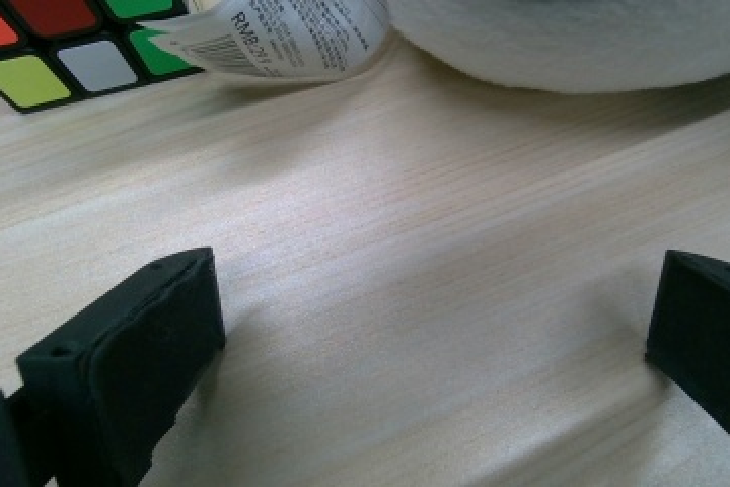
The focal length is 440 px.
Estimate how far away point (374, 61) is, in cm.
13.3
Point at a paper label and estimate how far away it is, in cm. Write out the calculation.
Location: (311, 39)
Edges: (153, 39), (384, 39)
Apparent size = 384 - 153 = 231 px
True size ≈ 6.0 cm
Distance from the camera = focal length * true size / apparent size = 440 * 6.0 / 231 = 11.4 cm
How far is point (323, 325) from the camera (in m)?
0.099
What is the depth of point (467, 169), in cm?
11.8
